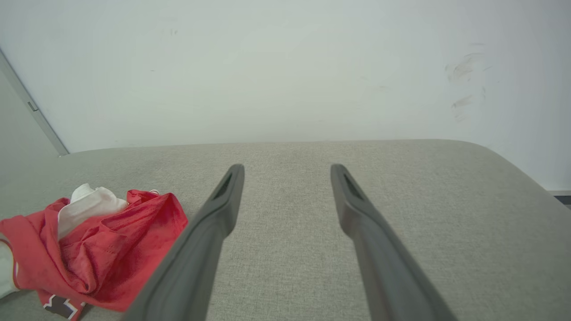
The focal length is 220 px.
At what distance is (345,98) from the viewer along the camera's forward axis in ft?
1.972

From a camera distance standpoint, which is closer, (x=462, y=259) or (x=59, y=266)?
(x=59, y=266)

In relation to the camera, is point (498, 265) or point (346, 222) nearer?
point (346, 222)

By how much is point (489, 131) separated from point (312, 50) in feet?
1.798

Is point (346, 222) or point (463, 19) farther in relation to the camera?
point (463, 19)

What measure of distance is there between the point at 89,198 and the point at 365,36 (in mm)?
610

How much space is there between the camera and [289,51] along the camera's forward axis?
0.560 m

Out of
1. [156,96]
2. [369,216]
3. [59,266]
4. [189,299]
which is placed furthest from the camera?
[156,96]

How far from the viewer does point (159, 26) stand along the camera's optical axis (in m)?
0.568

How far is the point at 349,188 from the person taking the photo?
89 millimetres

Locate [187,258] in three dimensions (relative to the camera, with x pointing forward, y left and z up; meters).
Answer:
(0.062, 0.028, -0.029)

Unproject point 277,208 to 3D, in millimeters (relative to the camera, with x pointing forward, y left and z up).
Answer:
(305, 9, -71)

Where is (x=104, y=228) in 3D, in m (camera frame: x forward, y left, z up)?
(0.219, 0.187, -0.074)

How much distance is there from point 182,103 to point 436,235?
2.306 ft

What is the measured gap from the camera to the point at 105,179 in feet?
1.381

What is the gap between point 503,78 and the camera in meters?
0.521

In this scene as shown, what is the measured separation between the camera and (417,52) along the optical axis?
523mm

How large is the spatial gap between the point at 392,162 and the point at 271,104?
379 millimetres

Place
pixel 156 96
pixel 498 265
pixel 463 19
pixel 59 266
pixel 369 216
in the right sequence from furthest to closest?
pixel 156 96
pixel 463 19
pixel 498 265
pixel 59 266
pixel 369 216

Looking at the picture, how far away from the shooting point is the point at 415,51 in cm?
52.2

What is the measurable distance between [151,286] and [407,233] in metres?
0.275

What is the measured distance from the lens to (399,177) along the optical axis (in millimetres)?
344

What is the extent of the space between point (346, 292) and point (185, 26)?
673 millimetres
